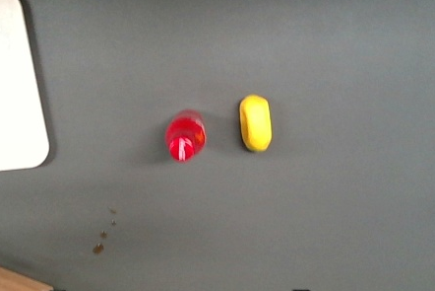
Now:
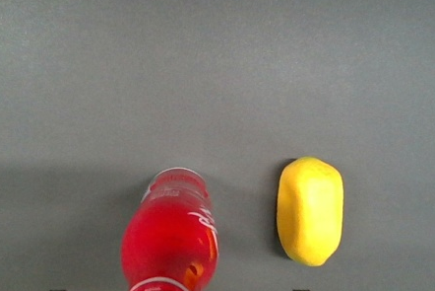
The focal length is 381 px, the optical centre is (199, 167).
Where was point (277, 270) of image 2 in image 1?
[245, 159]
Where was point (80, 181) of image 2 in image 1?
[137, 122]
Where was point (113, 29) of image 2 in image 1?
[146, 41]
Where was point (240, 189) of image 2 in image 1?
[220, 117]
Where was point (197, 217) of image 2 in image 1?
[194, 120]
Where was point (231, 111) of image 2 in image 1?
[210, 76]
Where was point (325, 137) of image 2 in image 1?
[261, 84]
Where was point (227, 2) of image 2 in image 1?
[202, 20]
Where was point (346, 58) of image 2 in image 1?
[267, 41]
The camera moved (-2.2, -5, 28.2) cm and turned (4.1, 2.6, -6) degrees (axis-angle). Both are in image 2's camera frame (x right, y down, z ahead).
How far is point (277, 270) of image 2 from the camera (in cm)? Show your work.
In image 1: (245, 159)
Lens distortion: small
Without the rotation = (245, 159) rotated by (-4.1, -2.6, 6) degrees = (227, 190)
Parallax in y = 190 - 270 = -80 px
Pixels from centre = 190 - 167 = 23 px
Depth = (focal length * move down - pixels from centre * move ahead) / parallax = (381 * (-5) - 23 * 28.2) / (-80) = (-1905 - 648.6) / (-80) = -2553.6 / (-80) = 31.9 cm
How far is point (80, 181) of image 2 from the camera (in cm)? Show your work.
In image 1: (137, 122)
Lens distortion: small
Without the rotation = (137, 122) rotated by (-4.1, -2.6, 6) degrees = (123, 142)
Parallax in x = 123 - 80 = 43 px
Pixels from centre = 123 - 199 = -76 px
Depth = (focal length * move right - pixels from centre * move ahead) / parallax = (381 * (-2.2) - (-76) * 28.2) / 43 = (-838.2 - (-2143.2)) / 43 = 1305 / 43 = 30.3 cm
